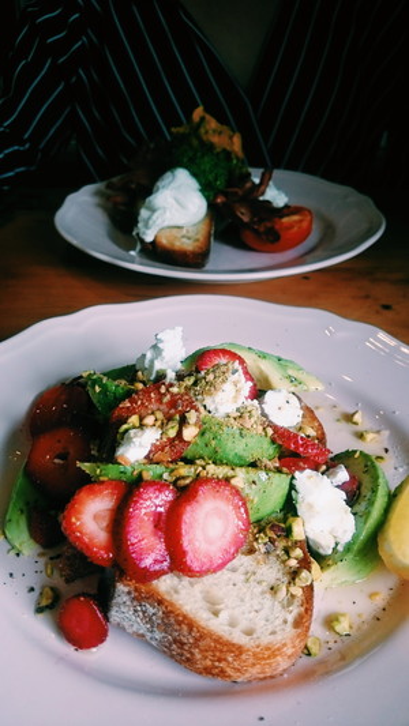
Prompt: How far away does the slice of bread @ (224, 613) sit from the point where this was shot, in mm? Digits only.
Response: 421

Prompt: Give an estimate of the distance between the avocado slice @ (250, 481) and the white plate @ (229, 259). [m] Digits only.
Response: 0.310

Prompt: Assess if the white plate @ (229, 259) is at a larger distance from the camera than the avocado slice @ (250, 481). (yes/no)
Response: yes

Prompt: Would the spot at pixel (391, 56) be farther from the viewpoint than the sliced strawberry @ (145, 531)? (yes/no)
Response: yes

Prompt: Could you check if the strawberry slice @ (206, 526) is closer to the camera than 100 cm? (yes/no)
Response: yes

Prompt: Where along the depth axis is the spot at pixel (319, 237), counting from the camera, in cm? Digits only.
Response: 76.4

